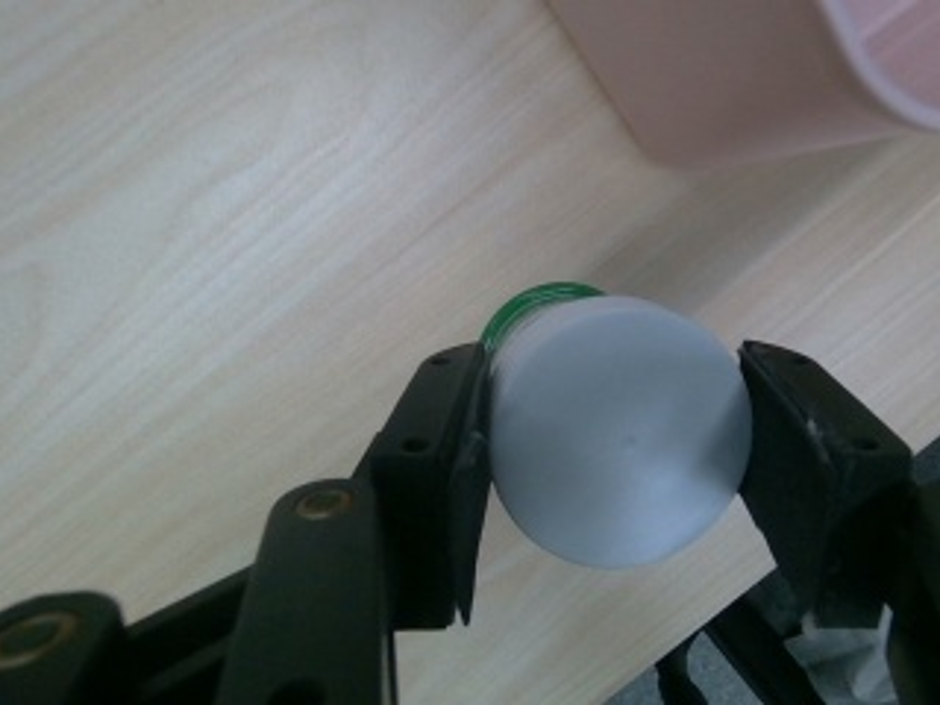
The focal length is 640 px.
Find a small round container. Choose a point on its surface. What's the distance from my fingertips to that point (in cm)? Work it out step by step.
Where the fingertips would meet: pixel (606, 395), depth ≈ 11.4 cm
Small round container: pixel (615, 430), depth ≈ 9.3 cm
Forward = object depth − fingertip depth = 9.3 − 11.4 = -2.1 cm
Right of the fingertips ≈ 0.0 cm
Down from the fingertips ≈ 0.4 cm
Distance = √(forward² + right² + down²) = √((-2.1)² + 0.0² + 0.4²) = 2.1 cm
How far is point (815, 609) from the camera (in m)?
0.08
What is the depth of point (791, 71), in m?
0.12
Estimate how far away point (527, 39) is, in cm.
20.8
